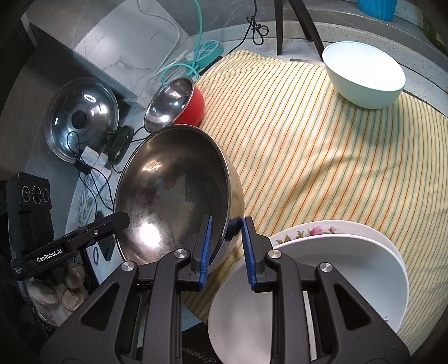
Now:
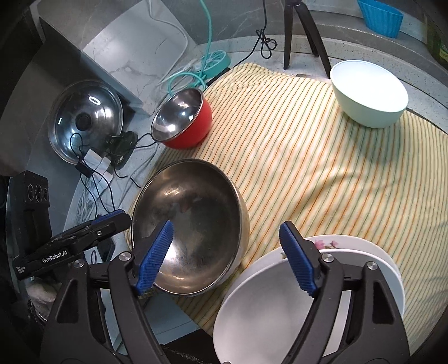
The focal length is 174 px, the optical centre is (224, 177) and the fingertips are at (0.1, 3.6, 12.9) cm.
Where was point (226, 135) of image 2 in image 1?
[219, 122]
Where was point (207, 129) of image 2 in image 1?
[199, 117]
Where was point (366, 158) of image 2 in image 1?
[365, 140]
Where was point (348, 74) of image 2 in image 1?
[342, 54]
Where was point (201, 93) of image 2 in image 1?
[193, 82]
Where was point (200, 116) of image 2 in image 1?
[191, 103]
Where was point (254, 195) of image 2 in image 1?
[249, 181]
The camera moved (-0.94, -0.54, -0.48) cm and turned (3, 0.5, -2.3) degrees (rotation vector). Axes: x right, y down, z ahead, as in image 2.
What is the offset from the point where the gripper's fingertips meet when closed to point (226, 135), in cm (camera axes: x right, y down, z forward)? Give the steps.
Match in image 1: (219, 122)
Lens distortion: small
Without the rotation = (219, 122) rotated by (-3, -0.5, 2.3) degrees = (220, 132)
Parallax in x = 220 - 226 = -6 px, too small to triangulate
Depth: about 26.4 cm
Right of the camera = (x - centre x) * depth / focal length = (226 - 224) * 26.4 / 174 = 0.3 cm
Down from the camera = (y - centre y) * depth / focal length = (135 - 177) * 26.4 / 174 = -6.4 cm
From the fingertips = (right, down, depth) - fingertips = (0.3, -6.4, 26.4) - (0.1, 3.6, 12.9) = (0.2, -10.0, 13.5) cm
Between the fingers? no
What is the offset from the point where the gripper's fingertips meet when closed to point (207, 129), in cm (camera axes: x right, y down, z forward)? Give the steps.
Match in image 1: (199, 117)
Lens distortion: small
Without the rotation = (199, 117) rotated by (-3, -0.5, 2.3) degrees = (200, 126)
Parallax in x = 200 - 207 = -7 px, too small to triangulate
Depth: about 26.2 cm
Right of the camera: about -2.7 cm
Down from the camera: about -7.5 cm
From the fingertips = (right, down, depth) - fingertips = (-2.7, -7.5, 26.2) - (0.1, 3.6, 12.9) = (-2.8, -11.1, 13.3) cm
Between the fingers? no
